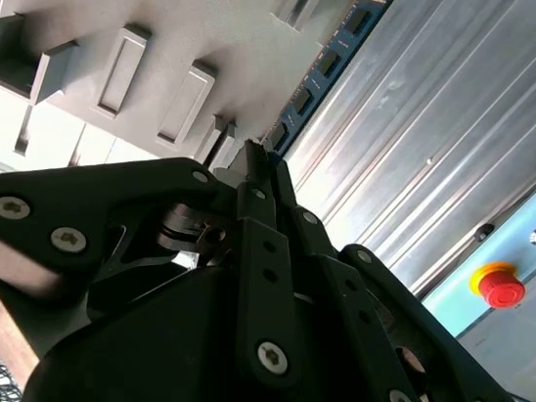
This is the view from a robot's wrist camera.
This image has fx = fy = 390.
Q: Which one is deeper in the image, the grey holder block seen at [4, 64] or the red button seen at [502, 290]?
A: the red button
